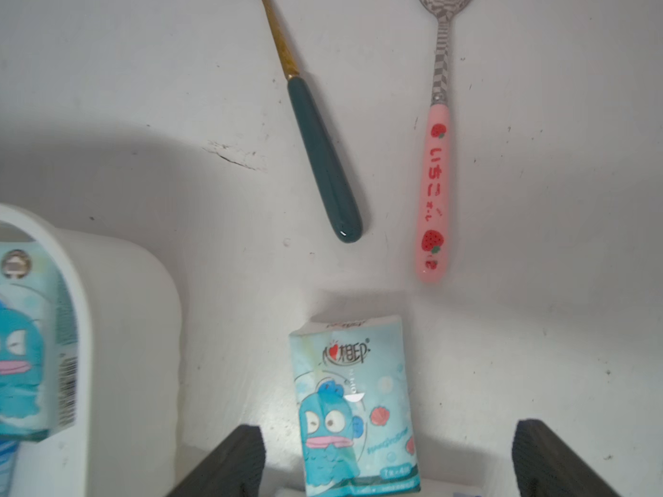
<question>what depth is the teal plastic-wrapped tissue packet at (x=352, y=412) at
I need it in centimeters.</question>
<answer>About 14.5cm.</answer>
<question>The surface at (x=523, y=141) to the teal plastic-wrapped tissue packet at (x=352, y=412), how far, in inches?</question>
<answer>~5.8in</answer>
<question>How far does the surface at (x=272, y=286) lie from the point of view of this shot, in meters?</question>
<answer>That's 0.180m.</answer>
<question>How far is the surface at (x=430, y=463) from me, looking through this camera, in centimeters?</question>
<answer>The camera is 15.4cm from the surface at (x=430, y=463).</answer>
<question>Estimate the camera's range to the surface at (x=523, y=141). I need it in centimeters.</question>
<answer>Depth: 15.1cm.</answer>
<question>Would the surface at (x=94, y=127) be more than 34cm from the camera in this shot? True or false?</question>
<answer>False.</answer>
